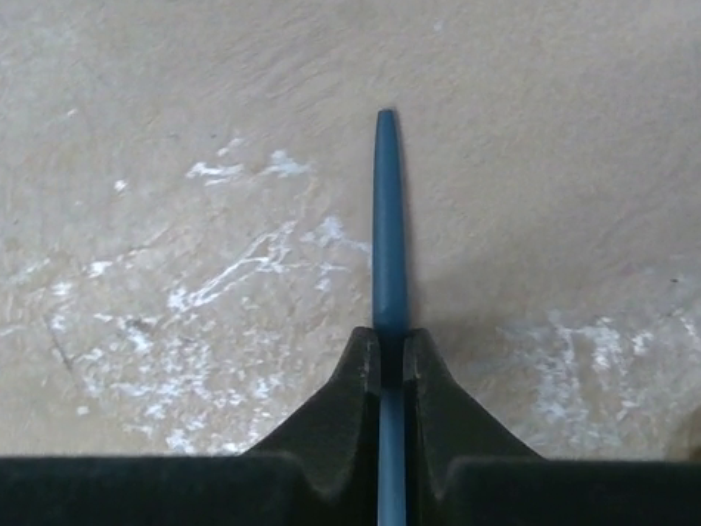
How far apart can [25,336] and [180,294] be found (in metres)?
0.045

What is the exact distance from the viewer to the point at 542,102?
13.3cm

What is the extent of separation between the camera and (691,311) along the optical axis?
13.8cm

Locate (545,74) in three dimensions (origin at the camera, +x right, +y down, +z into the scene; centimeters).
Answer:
(4.1, -3.9, 13.1)

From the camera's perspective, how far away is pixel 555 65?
131mm

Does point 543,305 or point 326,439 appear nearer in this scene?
point 326,439

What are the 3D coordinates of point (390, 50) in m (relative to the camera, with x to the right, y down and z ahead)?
(0.009, -0.045, 0.136)

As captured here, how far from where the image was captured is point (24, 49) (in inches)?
5.96

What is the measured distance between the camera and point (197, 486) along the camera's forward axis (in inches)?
1.32

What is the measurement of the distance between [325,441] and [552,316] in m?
0.080

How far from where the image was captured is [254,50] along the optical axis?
14.2 centimetres

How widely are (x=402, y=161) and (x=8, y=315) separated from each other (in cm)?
10.9

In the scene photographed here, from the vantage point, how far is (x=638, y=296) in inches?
5.48

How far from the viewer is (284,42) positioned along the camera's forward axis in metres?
0.140

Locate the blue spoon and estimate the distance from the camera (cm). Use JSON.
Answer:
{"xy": [388, 237], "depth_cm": 14.5}

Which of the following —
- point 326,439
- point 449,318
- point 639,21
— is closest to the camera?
point 326,439

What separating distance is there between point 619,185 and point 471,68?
40mm
